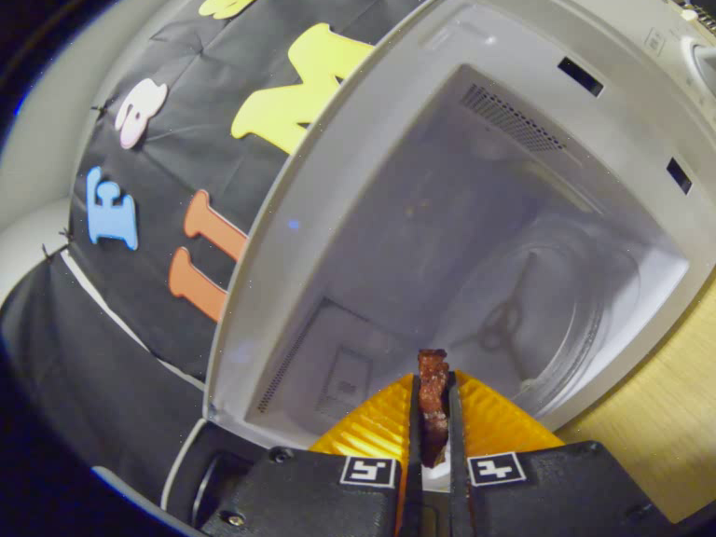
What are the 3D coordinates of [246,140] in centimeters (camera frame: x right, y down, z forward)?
(-26.3, -31.0, 57.4)

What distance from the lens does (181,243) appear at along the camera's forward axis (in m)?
0.661

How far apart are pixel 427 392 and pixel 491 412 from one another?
0.029 meters

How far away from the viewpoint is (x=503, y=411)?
0.091 metres

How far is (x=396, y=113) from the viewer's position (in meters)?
0.088

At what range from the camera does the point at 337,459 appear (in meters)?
0.069

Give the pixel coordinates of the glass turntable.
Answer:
[567,297]

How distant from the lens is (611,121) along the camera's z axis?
0.078 m

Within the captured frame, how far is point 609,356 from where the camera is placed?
0.130 meters

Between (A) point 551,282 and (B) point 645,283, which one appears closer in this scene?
(B) point 645,283

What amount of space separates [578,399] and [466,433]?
0.401 ft

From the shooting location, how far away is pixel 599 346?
141 mm

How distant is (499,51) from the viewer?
7.5 cm

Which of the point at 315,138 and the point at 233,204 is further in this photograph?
the point at 233,204

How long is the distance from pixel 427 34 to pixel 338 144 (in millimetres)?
58

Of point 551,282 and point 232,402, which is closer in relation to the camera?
point 232,402

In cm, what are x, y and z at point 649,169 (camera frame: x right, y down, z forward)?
(13.5, -5.4, 8.2)

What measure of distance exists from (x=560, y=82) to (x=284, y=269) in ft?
0.473
